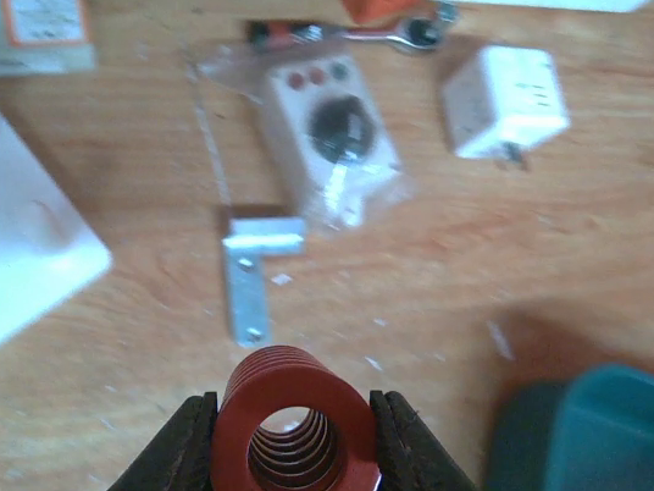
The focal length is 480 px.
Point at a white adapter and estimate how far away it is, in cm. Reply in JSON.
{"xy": [502, 100], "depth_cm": 29.8}
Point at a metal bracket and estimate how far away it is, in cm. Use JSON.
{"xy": [253, 238], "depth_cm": 27.0}
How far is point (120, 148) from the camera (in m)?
0.277
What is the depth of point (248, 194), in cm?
29.4
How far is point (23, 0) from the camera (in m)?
0.262
